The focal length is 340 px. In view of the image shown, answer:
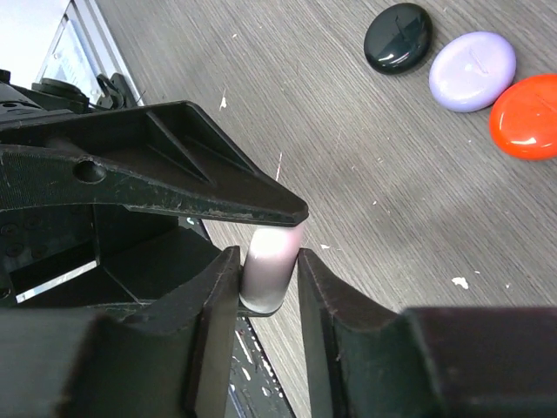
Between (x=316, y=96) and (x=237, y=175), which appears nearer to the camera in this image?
(x=237, y=175)

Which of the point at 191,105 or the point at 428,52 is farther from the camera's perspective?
the point at 428,52

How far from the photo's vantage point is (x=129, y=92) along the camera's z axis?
46.1cm

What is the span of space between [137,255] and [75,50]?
539mm

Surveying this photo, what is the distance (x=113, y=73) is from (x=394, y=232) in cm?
43.7

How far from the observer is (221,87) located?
36.5 centimetres

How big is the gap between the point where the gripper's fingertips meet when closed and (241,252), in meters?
0.20

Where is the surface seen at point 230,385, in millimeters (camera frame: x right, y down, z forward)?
(-46, 180, 355)

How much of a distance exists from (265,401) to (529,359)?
0.35 metres

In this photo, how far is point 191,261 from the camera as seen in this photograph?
177 millimetres

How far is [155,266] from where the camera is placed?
17.0cm

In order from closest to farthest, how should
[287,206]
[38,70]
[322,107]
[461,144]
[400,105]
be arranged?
[287,206] < [461,144] < [400,105] < [322,107] < [38,70]

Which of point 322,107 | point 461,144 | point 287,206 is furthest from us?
point 322,107

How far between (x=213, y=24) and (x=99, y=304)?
333 mm

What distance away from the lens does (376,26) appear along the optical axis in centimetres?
24.8

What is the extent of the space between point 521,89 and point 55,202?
0.24m

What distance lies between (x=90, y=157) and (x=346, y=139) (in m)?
0.21

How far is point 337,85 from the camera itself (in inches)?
11.29

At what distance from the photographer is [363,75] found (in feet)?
0.90

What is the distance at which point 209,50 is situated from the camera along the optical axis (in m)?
0.38

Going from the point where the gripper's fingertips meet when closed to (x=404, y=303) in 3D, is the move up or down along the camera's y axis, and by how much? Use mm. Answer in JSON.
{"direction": "down", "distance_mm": 50}

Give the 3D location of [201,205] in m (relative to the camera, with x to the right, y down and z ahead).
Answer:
(-0.026, -0.003, 0.123)

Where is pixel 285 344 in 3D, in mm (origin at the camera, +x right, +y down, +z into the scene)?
(10, 123, 320)

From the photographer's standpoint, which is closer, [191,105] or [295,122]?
[191,105]

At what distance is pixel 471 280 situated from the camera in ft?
0.76

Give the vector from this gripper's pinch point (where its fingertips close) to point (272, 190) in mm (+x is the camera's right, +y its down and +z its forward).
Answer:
(2, -27, -10)

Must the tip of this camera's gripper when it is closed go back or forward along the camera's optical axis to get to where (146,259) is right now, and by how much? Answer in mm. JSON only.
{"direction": "forward", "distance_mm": 24}
